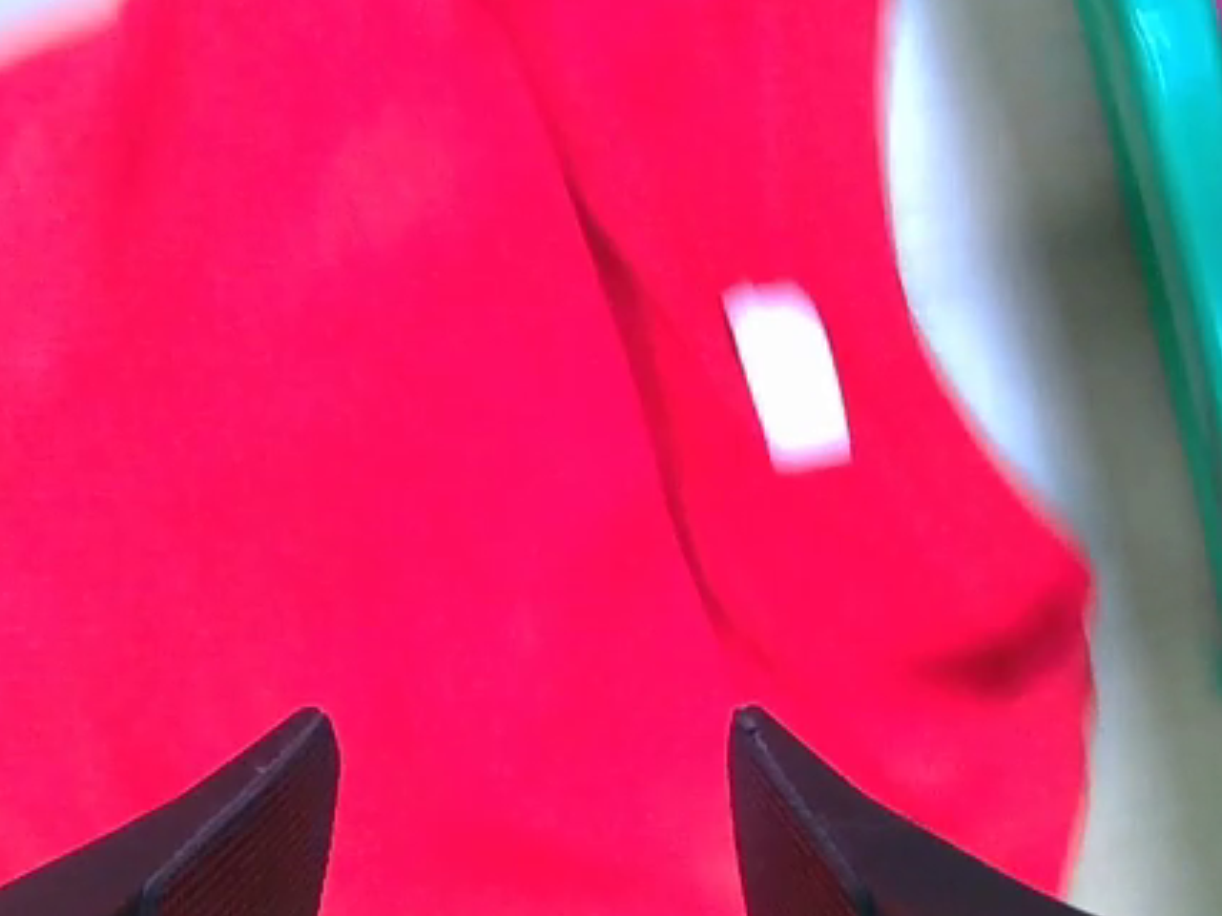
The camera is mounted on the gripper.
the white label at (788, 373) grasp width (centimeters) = 1.7
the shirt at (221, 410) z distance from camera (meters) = 0.234
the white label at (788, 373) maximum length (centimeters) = 3.7
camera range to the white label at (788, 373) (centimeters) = 21.8
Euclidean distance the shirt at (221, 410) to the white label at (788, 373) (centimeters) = 11.6
